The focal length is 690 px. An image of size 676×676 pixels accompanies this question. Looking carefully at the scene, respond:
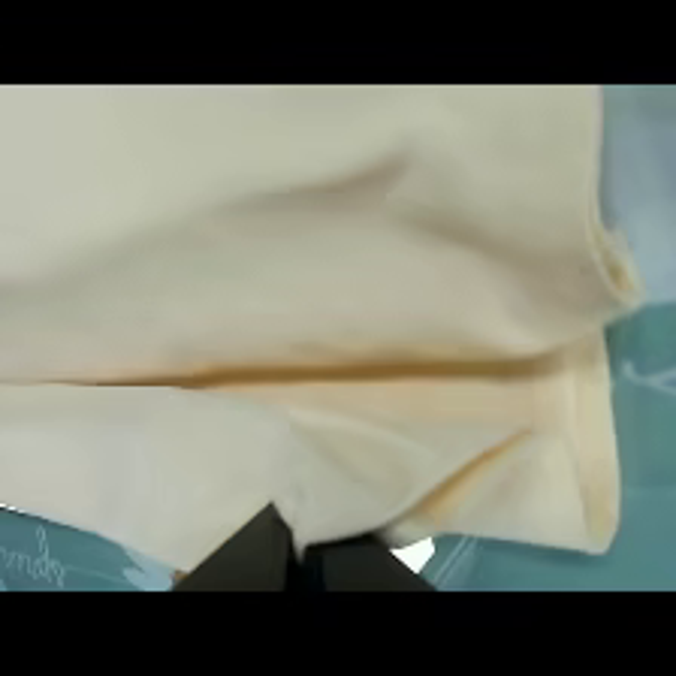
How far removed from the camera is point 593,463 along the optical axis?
212mm

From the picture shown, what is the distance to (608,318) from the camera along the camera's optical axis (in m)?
0.195

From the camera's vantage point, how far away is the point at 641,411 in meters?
0.199

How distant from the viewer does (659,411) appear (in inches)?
7.74

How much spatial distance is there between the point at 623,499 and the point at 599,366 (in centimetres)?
4.3

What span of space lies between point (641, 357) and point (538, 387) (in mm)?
31

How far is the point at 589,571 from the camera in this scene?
226 mm

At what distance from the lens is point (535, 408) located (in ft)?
0.708

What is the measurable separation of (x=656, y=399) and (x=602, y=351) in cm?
2.0

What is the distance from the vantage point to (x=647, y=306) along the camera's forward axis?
18.8 centimetres

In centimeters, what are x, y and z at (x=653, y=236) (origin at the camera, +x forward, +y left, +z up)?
(18.0, -9.3, 3.6)

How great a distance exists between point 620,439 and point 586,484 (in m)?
0.019

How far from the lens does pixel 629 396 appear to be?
200 millimetres

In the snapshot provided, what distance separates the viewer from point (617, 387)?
0.659ft

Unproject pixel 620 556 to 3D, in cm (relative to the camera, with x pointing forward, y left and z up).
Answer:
(21.9, -10.3, -5.7)

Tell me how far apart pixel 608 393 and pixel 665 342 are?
22 mm

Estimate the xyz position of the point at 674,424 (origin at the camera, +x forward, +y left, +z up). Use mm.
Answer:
(196, -107, -14)

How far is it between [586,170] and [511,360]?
5.9 cm
